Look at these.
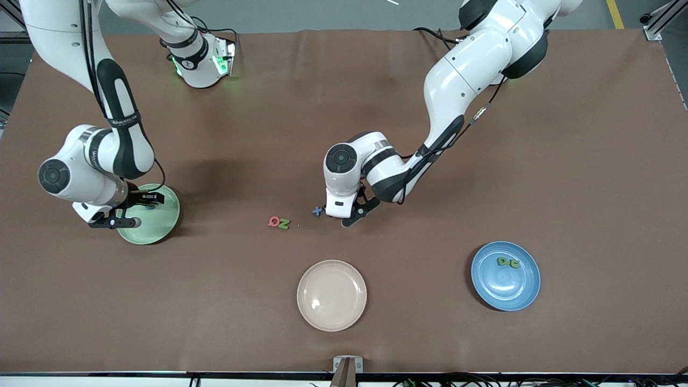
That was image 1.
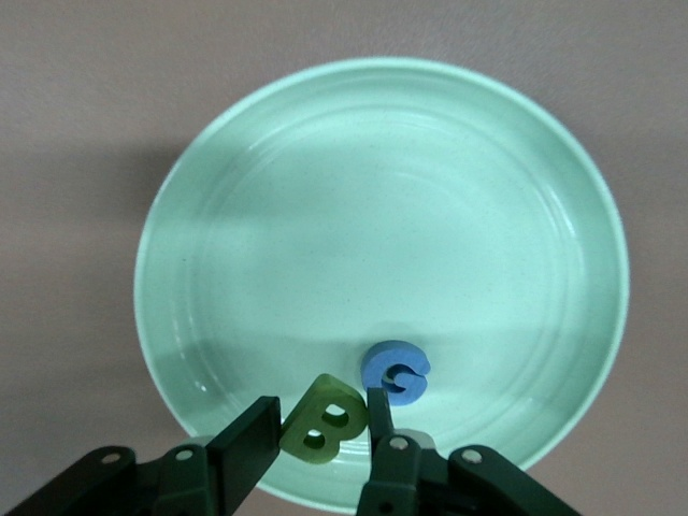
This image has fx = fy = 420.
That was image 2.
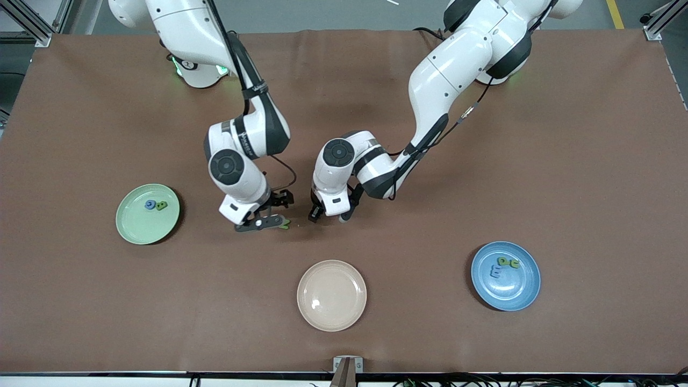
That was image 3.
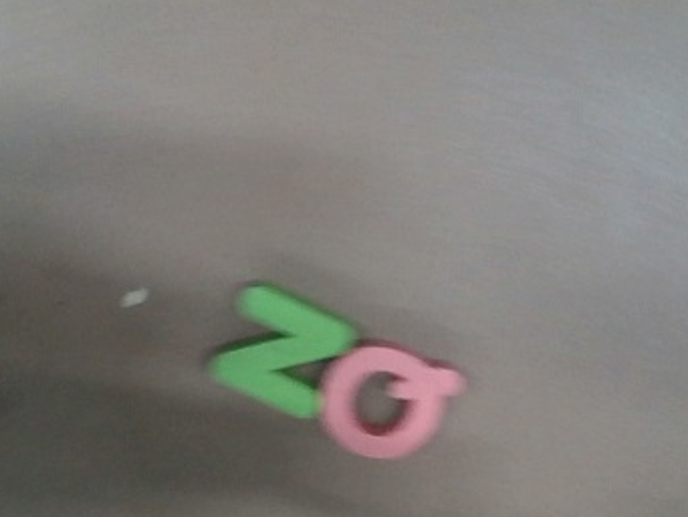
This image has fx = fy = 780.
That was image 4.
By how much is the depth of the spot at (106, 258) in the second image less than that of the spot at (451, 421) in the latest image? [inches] 1.4in
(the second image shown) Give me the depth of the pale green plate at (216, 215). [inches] 6.8in
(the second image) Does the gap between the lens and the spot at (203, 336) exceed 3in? yes
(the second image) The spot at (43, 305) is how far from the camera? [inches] 7.5in
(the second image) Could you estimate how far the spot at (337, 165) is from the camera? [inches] 6.7in
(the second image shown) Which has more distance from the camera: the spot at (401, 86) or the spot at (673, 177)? the spot at (673, 177)
